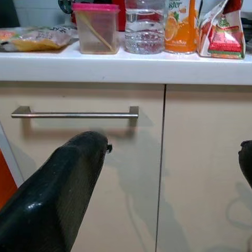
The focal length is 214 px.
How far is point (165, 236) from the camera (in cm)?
53.2
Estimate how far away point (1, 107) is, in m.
0.35
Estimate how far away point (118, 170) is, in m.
0.42
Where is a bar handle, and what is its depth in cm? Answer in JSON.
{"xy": [75, 115], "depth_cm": 33.6}
